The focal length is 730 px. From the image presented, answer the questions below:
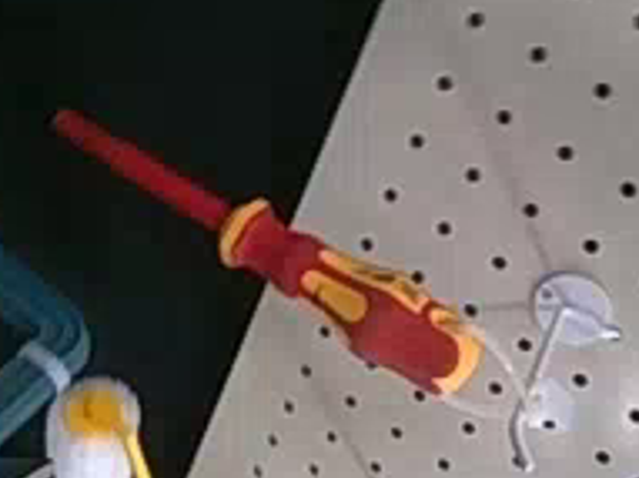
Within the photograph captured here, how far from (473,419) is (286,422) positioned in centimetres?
11.2

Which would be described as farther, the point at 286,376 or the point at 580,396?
the point at 286,376

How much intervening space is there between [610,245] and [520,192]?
0.043 m

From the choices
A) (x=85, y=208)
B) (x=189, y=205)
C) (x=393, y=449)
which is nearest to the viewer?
(x=189, y=205)

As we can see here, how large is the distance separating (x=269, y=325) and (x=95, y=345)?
0.158 meters

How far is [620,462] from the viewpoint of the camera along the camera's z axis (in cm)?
32.0

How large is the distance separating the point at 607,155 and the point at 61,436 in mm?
281

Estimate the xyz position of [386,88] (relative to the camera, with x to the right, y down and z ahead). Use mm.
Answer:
(30, -65, 313)

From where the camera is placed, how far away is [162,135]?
1.331 ft

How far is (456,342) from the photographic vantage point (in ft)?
0.780

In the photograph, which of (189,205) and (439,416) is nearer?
(189,205)

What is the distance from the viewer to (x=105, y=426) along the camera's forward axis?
0.347 metres

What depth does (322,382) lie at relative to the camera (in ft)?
1.273

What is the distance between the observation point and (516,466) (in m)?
0.347

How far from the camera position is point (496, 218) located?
30.9 centimetres

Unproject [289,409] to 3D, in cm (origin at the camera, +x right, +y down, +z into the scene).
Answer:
(-1.6, 9.5, 40.9)

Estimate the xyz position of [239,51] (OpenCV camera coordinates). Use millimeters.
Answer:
(-39, -93, 364)

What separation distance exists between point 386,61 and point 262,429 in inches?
8.90

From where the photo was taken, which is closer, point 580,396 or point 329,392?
point 580,396

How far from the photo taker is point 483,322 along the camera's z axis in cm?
32.9

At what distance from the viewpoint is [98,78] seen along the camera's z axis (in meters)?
0.414

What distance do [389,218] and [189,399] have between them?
0.206m

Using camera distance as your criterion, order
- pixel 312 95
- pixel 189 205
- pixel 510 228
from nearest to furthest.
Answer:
pixel 189 205 < pixel 510 228 < pixel 312 95
